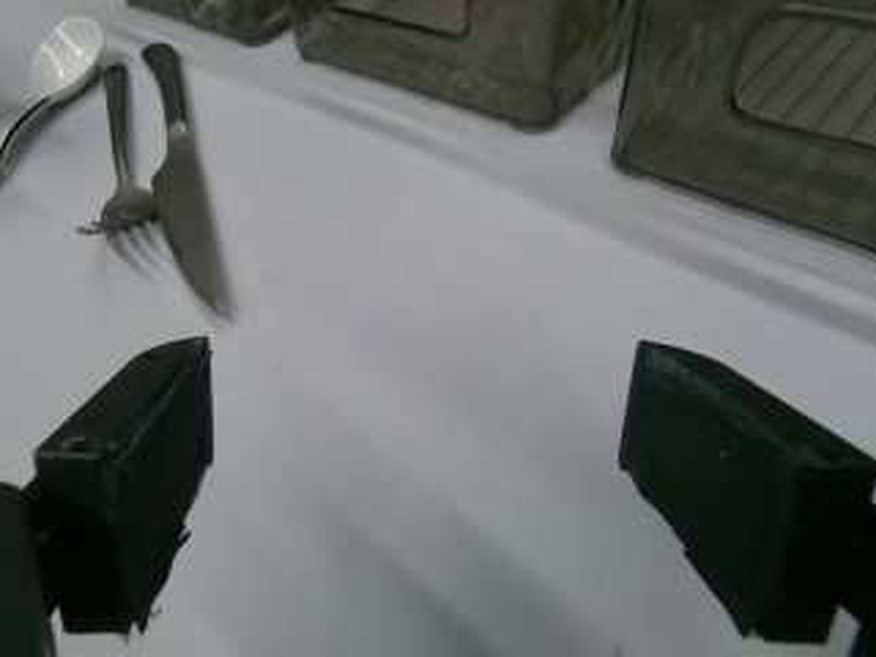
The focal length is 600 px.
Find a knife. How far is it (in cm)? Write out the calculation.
Position in the image: (179, 184)
Opposite edges: (154, 185), (200, 176)
Size in pixels = sqrt((200 - 154)^2 + (185 - 176)^2) = 47 px
Actual size: about 2.0 cm
Depth = focal length * actual size / size in pixels = 600 * 2.0 / 47 = 25.5 cm
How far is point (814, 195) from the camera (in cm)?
17.0
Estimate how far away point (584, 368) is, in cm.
16.2
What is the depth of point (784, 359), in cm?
15.3
